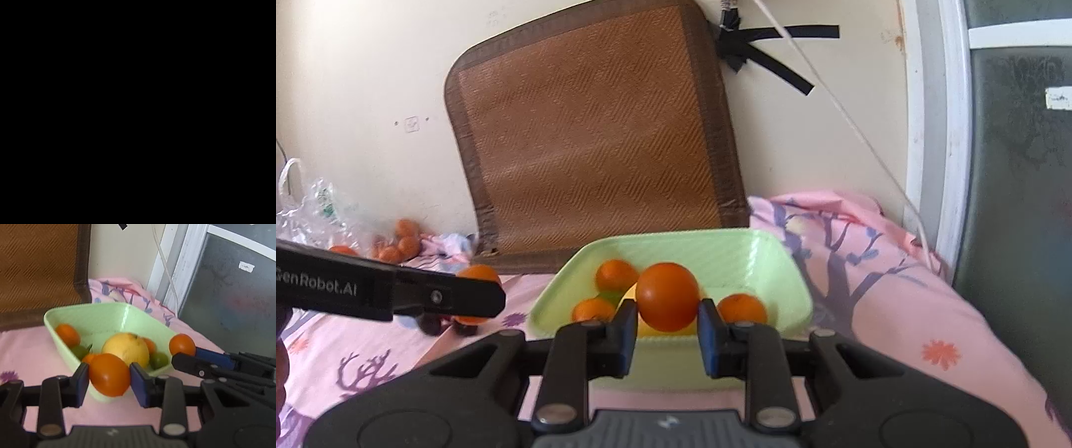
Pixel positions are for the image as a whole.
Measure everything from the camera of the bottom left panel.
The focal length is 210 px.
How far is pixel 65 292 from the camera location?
41.8 centimetres

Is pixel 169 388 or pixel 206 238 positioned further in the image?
pixel 206 238

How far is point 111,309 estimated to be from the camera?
0.366 m

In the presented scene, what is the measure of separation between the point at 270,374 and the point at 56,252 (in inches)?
15.80

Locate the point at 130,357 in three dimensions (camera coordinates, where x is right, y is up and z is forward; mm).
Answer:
(-8, -26, 250)

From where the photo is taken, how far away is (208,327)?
1.842ft

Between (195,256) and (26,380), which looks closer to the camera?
(26,380)

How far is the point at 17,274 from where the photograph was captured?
1.105 feet

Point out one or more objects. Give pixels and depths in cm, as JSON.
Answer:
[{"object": "orange tomato", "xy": [109, 374], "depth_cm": 14.3}, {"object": "green bowl", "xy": [96, 316], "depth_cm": 34.8}, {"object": "pink floral sheet", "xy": [1, 350], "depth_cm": 25.1}, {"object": "yellow fruit", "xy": [126, 349], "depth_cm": 25.3}]

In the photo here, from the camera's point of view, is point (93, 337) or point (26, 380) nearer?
point (26, 380)

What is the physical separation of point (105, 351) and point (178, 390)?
7.00 inches

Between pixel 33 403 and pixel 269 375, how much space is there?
213 millimetres

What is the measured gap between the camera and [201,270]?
538 millimetres

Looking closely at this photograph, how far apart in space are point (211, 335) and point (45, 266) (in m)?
0.455

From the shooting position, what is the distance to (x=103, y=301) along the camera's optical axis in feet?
1.464

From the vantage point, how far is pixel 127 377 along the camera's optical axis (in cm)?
14.7

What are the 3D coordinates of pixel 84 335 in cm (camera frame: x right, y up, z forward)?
(-8.9, 0.1, 34.3)

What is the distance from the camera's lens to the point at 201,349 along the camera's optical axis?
9.15 inches
